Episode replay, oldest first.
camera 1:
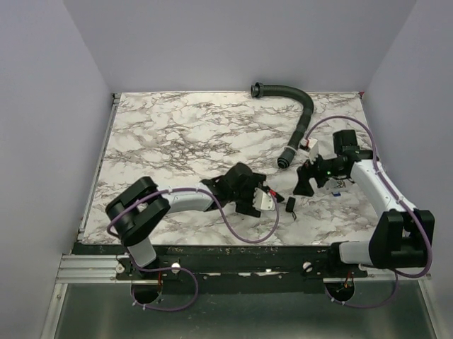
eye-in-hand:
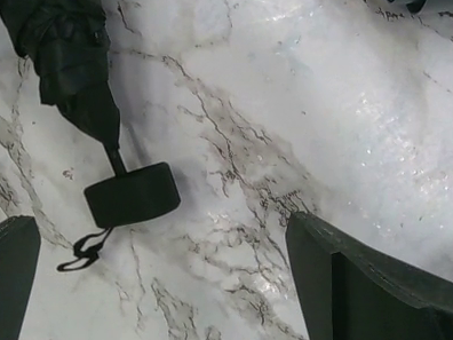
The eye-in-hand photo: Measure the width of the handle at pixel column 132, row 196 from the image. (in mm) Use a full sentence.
The estimated width of the handle at pixel column 132, row 196 is 25 mm.
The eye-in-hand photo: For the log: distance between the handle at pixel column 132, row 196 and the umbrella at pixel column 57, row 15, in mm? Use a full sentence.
As the crow flies, the handle at pixel column 132, row 196 to the umbrella at pixel column 57, row 15 is 89 mm.
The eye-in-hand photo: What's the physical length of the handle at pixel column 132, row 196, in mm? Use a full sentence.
The real-world length of the handle at pixel column 132, row 196 comes to approximately 47 mm.
